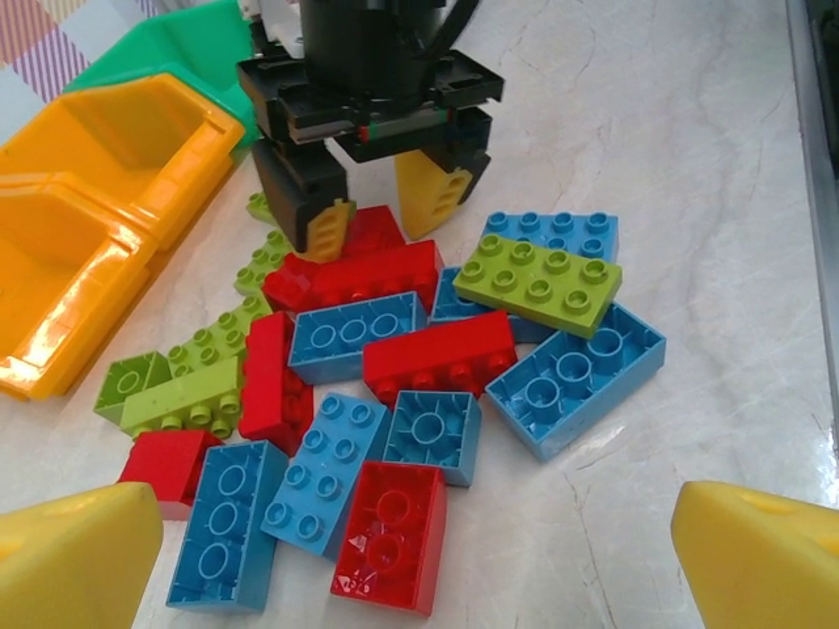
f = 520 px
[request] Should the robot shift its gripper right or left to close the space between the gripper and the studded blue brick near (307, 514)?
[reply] Left
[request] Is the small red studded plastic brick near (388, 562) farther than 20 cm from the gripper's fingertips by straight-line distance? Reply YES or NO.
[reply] NO
